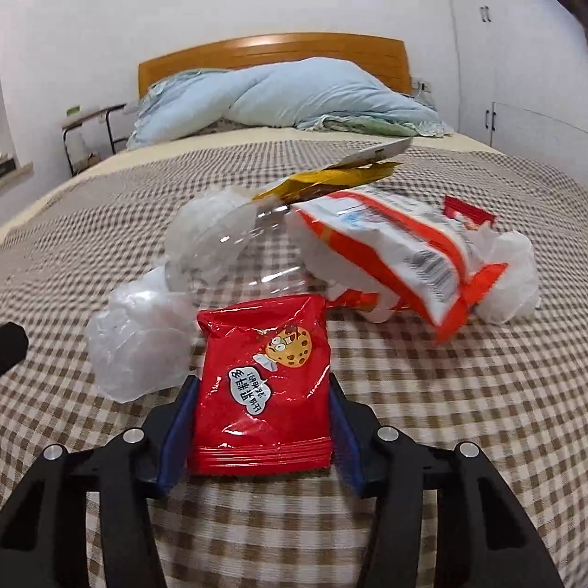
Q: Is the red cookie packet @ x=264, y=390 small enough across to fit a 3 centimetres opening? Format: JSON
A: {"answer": false}
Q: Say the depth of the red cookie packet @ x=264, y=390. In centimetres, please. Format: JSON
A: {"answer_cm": 11.0}
